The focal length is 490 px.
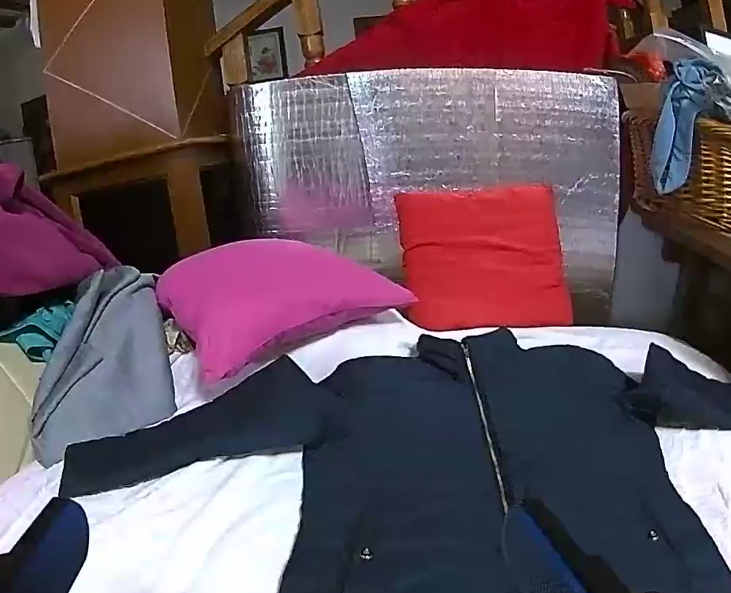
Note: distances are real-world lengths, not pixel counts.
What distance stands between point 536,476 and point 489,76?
3.334 ft

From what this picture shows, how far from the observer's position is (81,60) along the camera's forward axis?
3.322ft

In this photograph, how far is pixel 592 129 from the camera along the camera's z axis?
1.168 meters

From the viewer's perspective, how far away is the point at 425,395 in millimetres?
753

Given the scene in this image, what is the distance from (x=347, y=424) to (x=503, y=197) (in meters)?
0.821

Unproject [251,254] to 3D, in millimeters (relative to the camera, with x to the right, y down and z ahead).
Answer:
(-217, -83, 924)

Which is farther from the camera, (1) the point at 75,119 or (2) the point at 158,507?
(1) the point at 75,119

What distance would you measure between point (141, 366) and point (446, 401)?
53.6cm

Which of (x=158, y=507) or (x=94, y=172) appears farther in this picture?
(x=94, y=172)

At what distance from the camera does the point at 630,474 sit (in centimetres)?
52.1

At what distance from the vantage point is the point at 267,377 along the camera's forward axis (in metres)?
0.729

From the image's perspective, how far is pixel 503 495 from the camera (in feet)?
1.755

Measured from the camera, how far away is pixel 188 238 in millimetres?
1167

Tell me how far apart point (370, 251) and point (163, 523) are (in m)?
0.982

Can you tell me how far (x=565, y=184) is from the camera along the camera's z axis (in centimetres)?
124.4

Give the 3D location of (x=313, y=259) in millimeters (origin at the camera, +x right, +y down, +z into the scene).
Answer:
(-100, -72, 940)

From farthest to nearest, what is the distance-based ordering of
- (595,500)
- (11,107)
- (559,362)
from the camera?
(11,107) → (559,362) → (595,500)

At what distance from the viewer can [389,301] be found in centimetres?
92.0

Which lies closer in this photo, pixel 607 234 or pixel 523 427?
pixel 523 427

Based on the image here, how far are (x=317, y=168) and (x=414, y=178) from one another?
0.262 m

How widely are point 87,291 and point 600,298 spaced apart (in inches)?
52.02

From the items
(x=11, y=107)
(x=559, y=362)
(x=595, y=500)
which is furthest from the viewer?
(x=11, y=107)

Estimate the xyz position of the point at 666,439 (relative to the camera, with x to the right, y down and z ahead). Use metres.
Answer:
(0.471, 0.196, 0.623)
